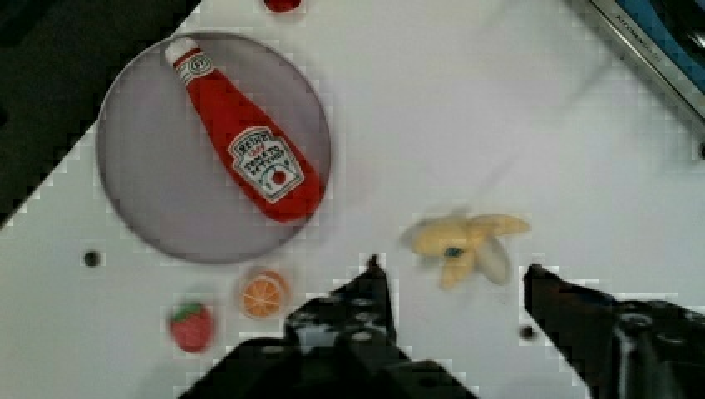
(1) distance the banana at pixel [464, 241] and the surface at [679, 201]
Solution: 25.2 centimetres.
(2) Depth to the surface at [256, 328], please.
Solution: 58.0 centimetres.
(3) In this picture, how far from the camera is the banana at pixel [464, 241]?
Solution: 57.1 centimetres.
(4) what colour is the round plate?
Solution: greyish purple
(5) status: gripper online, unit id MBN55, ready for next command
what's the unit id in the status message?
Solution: MBN55
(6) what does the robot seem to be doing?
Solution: sorting or picking up toy food
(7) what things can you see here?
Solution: there's a ketchup bottle on a round plate, a strawberry, an orange piece, a peeled banana and a black gripper on a white table.
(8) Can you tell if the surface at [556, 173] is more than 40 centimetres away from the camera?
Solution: Yes.
